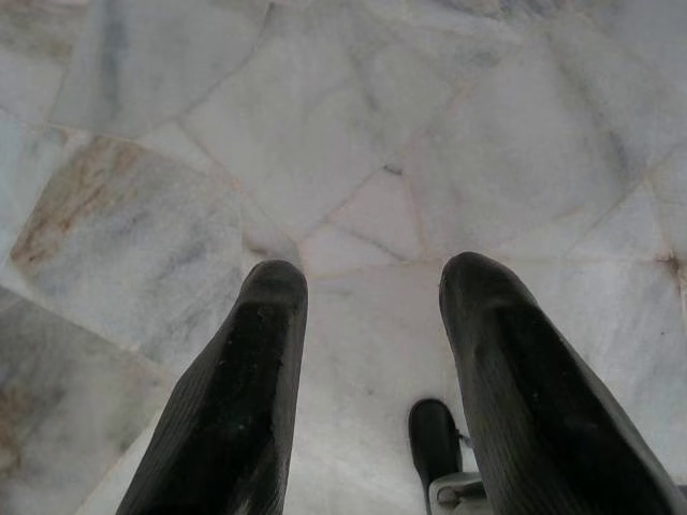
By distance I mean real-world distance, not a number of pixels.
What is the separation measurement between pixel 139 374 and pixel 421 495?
479mm

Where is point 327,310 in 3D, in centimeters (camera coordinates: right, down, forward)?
(-2.9, 9.0, 69.7)

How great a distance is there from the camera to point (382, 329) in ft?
2.25

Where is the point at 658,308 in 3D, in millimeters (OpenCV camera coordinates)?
(485, 85, 672)

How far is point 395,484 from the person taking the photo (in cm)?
64.6

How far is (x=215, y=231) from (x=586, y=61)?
699 mm

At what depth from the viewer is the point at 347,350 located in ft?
2.25

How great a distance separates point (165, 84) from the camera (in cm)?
80.2

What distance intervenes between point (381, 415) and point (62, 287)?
1.877 ft

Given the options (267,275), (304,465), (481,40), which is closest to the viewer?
(267,275)

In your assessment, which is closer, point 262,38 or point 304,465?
point 304,465

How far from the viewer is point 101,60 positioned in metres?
0.83

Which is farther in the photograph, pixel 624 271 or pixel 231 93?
pixel 231 93

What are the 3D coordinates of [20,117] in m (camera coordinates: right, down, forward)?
(-0.607, -0.255, 0.811)

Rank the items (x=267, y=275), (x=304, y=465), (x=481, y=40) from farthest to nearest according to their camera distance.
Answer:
(x=481, y=40), (x=304, y=465), (x=267, y=275)

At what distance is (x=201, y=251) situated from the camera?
0.73m

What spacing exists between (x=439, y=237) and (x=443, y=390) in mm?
239

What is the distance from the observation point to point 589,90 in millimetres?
737

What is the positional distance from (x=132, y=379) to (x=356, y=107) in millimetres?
587

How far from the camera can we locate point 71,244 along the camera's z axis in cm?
74.8

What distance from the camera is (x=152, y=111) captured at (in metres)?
0.79

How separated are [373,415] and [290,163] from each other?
432 millimetres

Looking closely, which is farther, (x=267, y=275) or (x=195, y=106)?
(x=195, y=106)
